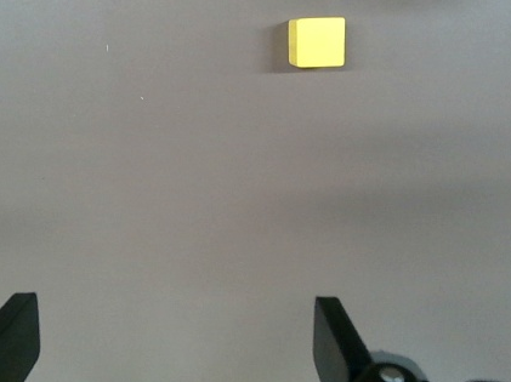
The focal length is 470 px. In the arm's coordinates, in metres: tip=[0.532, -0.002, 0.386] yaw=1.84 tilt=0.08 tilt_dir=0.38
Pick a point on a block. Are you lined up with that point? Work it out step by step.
Block: at (318, 43)
Going straight down, the gripper lands at: (196, 124)
Error right in the image ≈ 0.128 m
Error up in the image ≈ 0.091 m
Image right, in the arm's axes = (cos(yaw), sin(yaw)) = (cos(1.84), sin(1.84)) = (-0.266, 0.964)
Image up, in the arm's axes = (-sin(yaw), cos(yaw)) = (-0.964, -0.266)
Move = error right × image right + error up × image up = 0.128 × (-0.266, 0.964) + 0.091 × (-0.964, -0.266) = (-0.122, 0.099) m
New position = tip + move = (0.532, -0.002) + (-0.122, 0.099) = (0.410, 0.097) m
Distance to move = √((-0.122)² + 0.099²) = 0.157 m
Lined up (within 0.02 m)? 0.157 ≥ 0.02, so no
